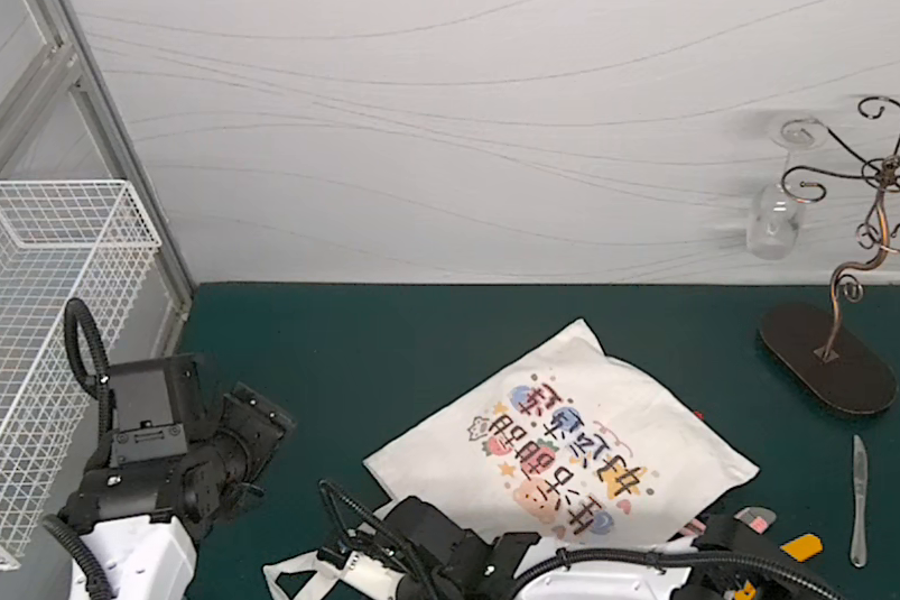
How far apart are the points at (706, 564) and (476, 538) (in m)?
0.250
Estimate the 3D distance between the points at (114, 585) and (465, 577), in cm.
32.5
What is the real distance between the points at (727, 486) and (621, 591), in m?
0.408
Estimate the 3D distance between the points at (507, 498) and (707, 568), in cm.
43.7
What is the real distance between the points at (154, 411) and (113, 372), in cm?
3.9
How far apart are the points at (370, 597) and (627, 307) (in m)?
0.590
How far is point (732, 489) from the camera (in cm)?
98.1
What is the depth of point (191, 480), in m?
0.565
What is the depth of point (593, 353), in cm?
114.2
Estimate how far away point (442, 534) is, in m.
0.750
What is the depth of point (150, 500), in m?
0.539
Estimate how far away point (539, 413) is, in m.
1.068
